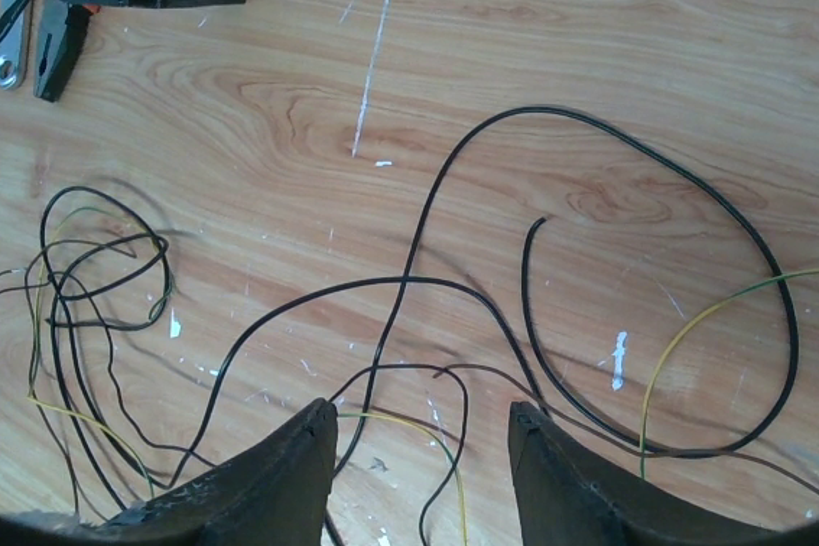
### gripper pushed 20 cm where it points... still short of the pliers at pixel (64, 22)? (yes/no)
Yes

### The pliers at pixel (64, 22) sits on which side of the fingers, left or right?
Left

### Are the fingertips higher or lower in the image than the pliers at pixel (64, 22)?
Lower

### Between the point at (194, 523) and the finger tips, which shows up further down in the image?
The point at (194, 523)

